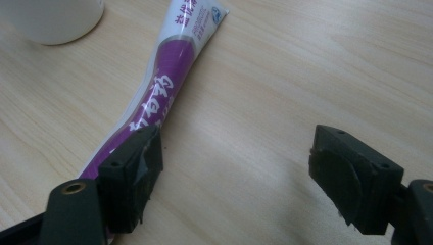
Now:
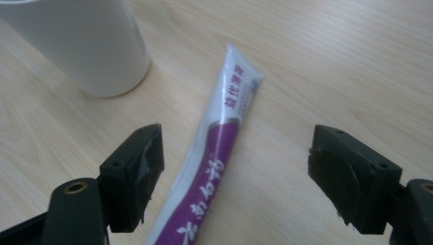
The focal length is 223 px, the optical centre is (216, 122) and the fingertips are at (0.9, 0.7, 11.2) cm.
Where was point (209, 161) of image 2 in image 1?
[155, 78]
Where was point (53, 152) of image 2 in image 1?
out of view
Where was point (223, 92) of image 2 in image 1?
[174, 11]
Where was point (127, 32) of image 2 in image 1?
out of view
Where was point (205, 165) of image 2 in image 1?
[151, 83]
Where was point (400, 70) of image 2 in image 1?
out of view
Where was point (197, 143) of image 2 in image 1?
[147, 71]
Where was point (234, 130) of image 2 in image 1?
[189, 49]
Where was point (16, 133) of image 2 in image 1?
out of view
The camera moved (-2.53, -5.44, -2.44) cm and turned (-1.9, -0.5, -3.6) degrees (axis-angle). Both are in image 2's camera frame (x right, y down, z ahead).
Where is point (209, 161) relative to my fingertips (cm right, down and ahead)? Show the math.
Match in image 1: (155, 78)
Lens distortion: small
Corrected for the turn = (155, 78) rotated by (1.9, 0.5, 3.6) degrees = (160, 67)
Disparity in y = 67 - 161 = -94 px
Pixels from centre = 67 - 122 = -55 px
Depth = (focal length * move down - pixels from centre * move ahead) / disparity = (223 * (-5.44) - (-55) * (-2.44)) / (-94) = (-1213.12 - 134.2) / (-94) = -1347.32 / (-94) = 14.3 cm
Right of the camera = (x - centre x) * depth / focal length = (209 - 216) * 14.3 / 223 = -0.4 cm
Down from the camera = (y - centre y) * depth / focal length = (161 - 122) * 14.3 / 223 = 2.5 cm
From the fingertips = (right, down, depth) - fingertips = (-0.4, 2.5, 14.3) - (0.9, 0.7, 11.2) = (-1.3, 1.8, 3.1) cm
Is that point where the fingertips would close? no
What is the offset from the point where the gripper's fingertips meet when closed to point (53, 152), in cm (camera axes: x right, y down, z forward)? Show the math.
Match in image 1: out of view, so can't triangulate
Depth by eye ~ 18.7 cm
Right of the camera ~ -13.8 cm
Down from the camera ~ 2.6 cm
From the fingertips = (right, down, depth) - fingertips = (-13.8, 2.6, 18.7) - (0.9, 0.7, 11.2) = (-14.7, 1.9, 7.5) cm
Is that point where the fingertips would close? no
